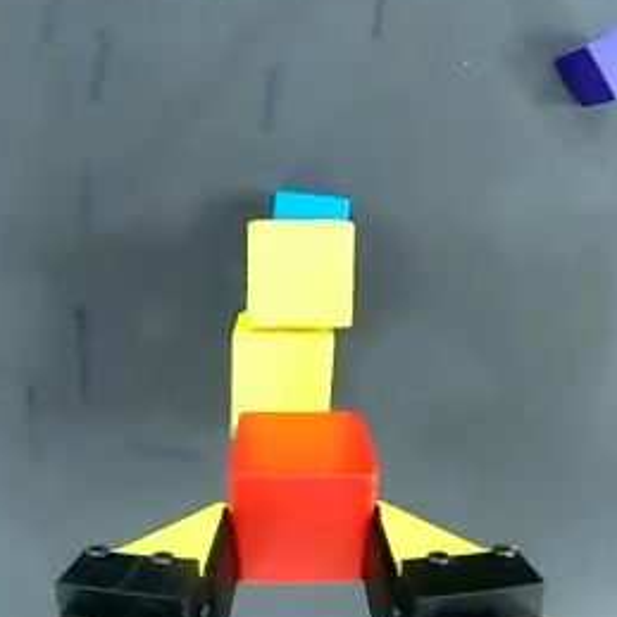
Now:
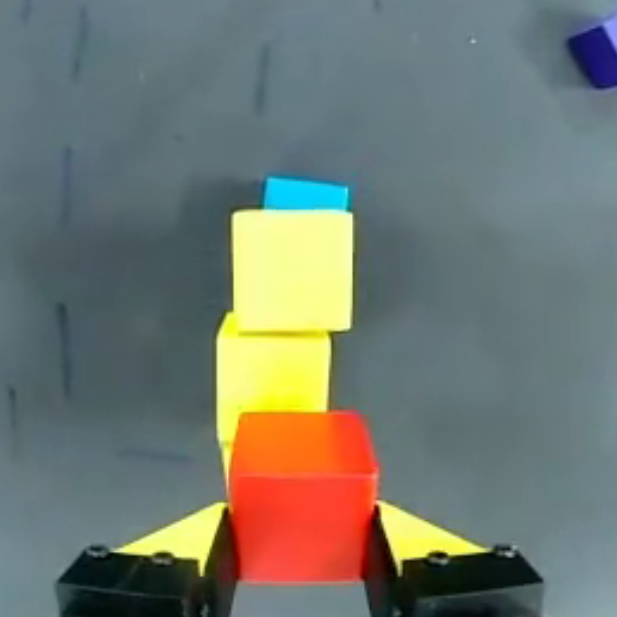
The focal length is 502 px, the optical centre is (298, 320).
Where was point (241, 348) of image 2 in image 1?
[254, 344]
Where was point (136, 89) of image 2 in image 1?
[151, 107]
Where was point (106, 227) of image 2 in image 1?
[121, 237]
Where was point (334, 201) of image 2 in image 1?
[337, 212]
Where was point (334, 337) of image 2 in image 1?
[338, 336]
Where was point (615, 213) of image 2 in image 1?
[602, 223]
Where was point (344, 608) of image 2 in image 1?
[344, 608]
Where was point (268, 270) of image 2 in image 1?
[278, 272]
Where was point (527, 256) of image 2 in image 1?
[517, 265]
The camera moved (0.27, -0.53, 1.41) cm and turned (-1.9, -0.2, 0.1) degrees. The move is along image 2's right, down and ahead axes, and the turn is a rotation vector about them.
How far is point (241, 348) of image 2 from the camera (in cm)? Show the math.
Same point in image 1: (254, 344)
Lens distortion: small
Without the rotation = (254, 344) rotated by (1.9, 0.2, -0.1) degrees = (256, 327)
Parallax in y = 327 - 348 = -21 px
Pixels from centre = 327 - 320 = 7 px
Depth = (focal length × move down - pixels from centre × move ahead) / parallax = (502 × (-0.53) - 7 × 1.41) / (-21) = (-266.06 - 9.87) / (-21) = -275.93 / (-21) = 13.1 cm
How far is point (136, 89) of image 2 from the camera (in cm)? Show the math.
Same point in image 1: (151, 107)
Lens distortion: too large to triangulate
Depth ≈ 19.2 cm
